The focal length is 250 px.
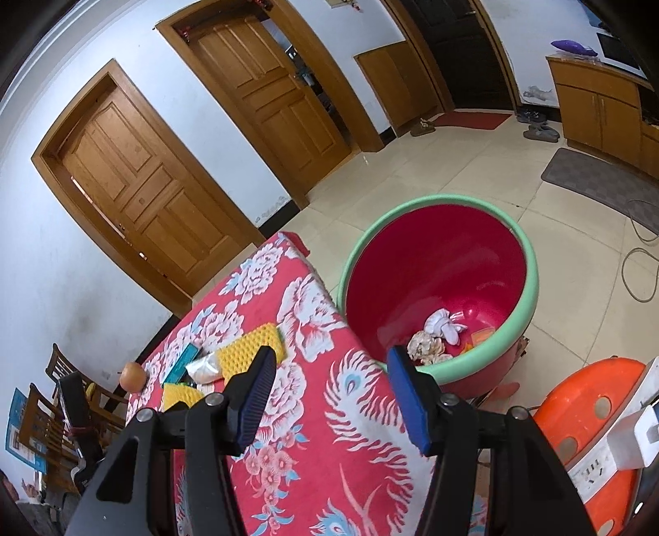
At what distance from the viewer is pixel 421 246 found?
0.364 m

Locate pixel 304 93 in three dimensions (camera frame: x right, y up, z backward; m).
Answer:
(-0.231, 1.767, -1.813)

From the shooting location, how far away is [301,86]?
1767mm

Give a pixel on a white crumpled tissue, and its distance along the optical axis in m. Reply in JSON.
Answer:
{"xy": [445, 326], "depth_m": 0.418}

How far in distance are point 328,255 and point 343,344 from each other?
1146 millimetres

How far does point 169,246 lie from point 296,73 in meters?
1.910

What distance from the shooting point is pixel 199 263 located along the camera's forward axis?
1964mm

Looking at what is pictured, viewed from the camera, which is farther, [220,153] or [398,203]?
[220,153]

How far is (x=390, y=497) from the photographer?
125 mm

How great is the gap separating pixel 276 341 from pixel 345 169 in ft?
6.955

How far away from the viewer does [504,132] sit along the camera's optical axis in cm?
125.6

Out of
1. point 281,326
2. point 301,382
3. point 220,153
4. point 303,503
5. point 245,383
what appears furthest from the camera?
point 220,153

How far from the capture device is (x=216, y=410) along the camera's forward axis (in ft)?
0.228

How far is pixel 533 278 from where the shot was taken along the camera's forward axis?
0.170 metres

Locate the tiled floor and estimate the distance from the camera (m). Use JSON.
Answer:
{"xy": [433, 165], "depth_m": 1.407}

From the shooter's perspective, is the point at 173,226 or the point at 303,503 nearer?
the point at 303,503

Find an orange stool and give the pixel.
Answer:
(593, 412)

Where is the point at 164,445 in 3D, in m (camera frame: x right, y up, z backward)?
(-0.055, -0.053, -0.059)

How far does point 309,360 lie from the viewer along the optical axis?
0.245 m

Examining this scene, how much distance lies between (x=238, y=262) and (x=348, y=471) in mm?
1970
